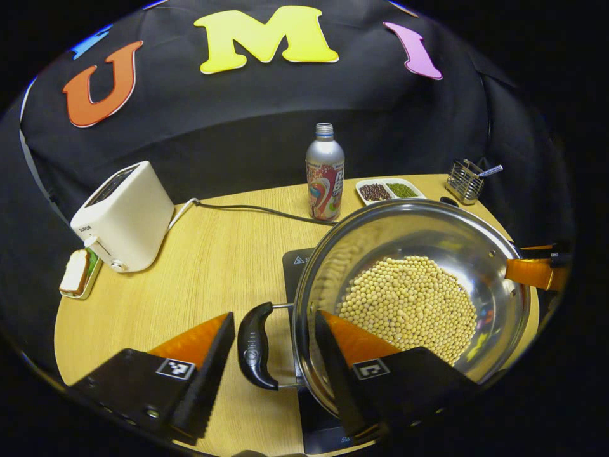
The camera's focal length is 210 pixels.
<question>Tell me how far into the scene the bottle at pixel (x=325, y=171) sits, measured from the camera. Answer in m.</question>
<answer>approx. 0.280 metres</answer>
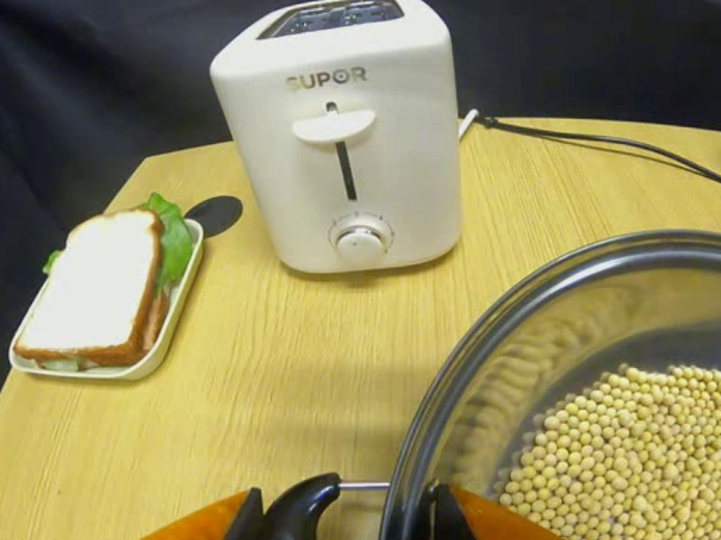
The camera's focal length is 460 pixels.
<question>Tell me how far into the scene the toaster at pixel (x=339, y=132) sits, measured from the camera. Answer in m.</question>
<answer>approx. 0.184 metres</answer>
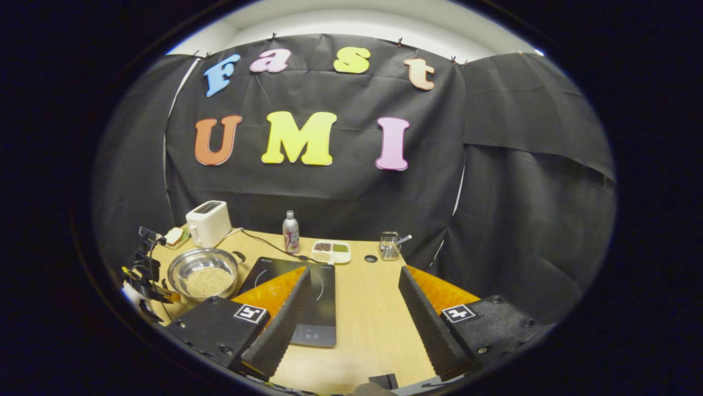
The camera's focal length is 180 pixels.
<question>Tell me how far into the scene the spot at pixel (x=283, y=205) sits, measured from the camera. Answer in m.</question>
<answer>approx. 0.861 metres</answer>
